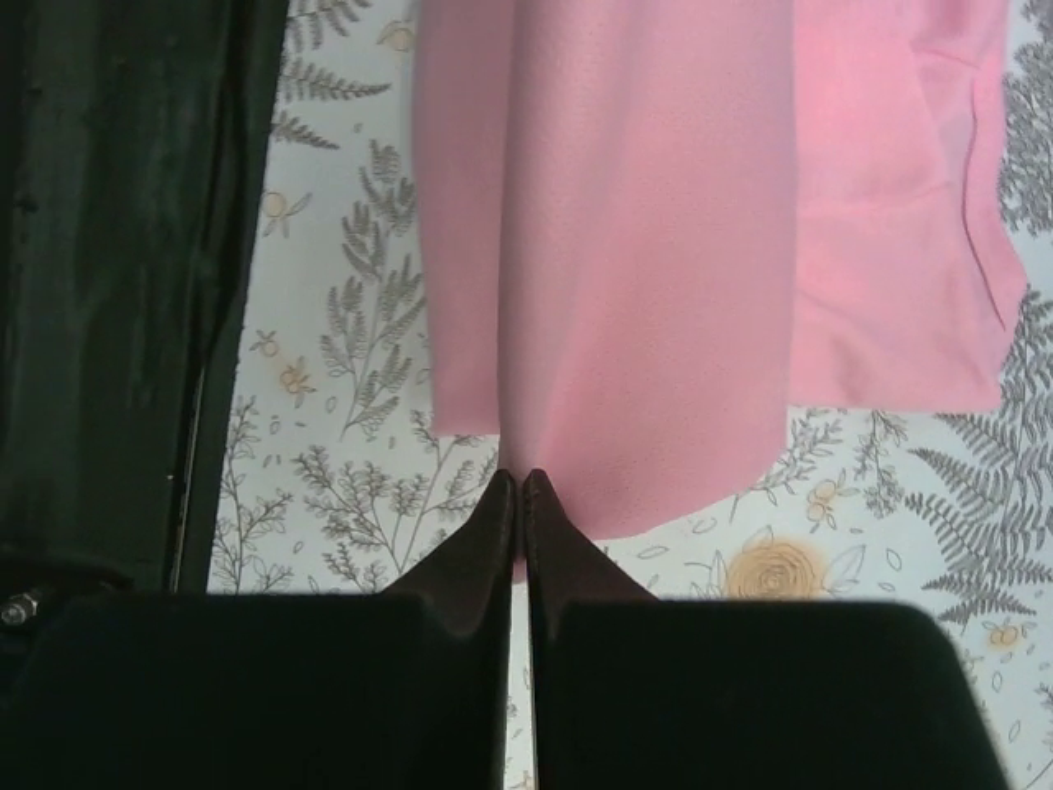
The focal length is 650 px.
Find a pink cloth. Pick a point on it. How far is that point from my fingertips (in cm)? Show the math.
Where the fingertips would meet: at (521, 485), depth: about 14.9 cm
Pink cloth: at (678, 247), depth: about 21.9 cm
Ahead = object depth - fingertip depth = 21.9 - 14.9 = 7.0 cm
Right of the fingertips: about 5.3 cm
Down from the fingertips: about -7.1 cm
Straight-line distance = sqrt(ahead^2 + right^2 + down^2) = sqrt(7.0^2 + 5.3^2 + (-7.1)^2) = 11.3 cm
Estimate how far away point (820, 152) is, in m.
0.23
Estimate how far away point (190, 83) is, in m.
0.22
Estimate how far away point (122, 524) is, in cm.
25.1
